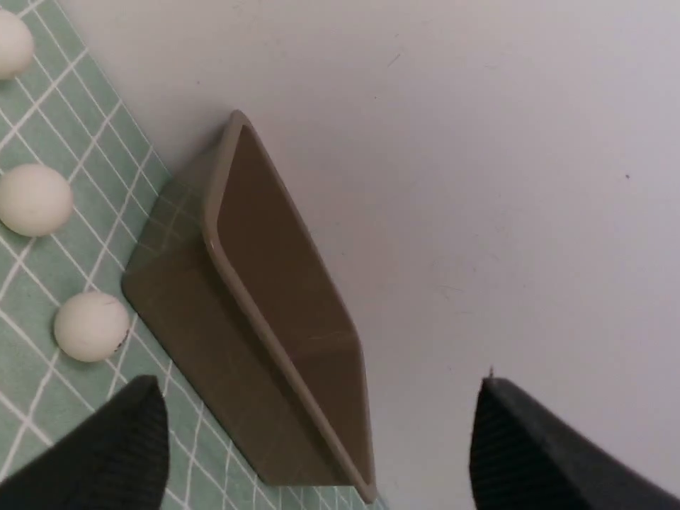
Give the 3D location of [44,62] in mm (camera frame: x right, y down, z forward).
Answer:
(-210, -137, 450)

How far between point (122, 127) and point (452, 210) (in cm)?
32.3

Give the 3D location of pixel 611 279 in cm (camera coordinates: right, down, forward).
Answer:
(29.1, 2.6, 70.4)

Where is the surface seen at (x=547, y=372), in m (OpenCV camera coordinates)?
(0.251, 0.143, 0.786)

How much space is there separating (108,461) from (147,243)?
1.301ft

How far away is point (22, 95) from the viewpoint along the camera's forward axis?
16.11 inches

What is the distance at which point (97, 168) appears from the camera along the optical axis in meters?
0.47

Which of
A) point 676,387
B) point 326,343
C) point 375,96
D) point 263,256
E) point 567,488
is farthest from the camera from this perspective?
point 676,387

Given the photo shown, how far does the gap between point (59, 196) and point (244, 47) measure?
25.3 cm

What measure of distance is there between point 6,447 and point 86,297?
0.09 metres

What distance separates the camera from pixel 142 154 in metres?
0.56

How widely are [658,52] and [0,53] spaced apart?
507mm

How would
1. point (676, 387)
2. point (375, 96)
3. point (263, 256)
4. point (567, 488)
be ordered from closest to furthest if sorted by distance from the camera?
point (567, 488), point (375, 96), point (263, 256), point (676, 387)

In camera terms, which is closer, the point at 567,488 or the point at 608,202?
the point at 567,488

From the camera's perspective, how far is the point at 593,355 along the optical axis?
0.77 metres

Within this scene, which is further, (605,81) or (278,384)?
(605,81)

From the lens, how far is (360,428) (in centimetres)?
60.7

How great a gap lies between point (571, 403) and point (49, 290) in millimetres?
668

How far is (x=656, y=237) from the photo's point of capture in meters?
0.67

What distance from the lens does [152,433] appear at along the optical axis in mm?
100

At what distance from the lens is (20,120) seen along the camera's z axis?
39.6 cm

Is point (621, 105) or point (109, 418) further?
point (621, 105)

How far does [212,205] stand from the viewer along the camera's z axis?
0.41 metres
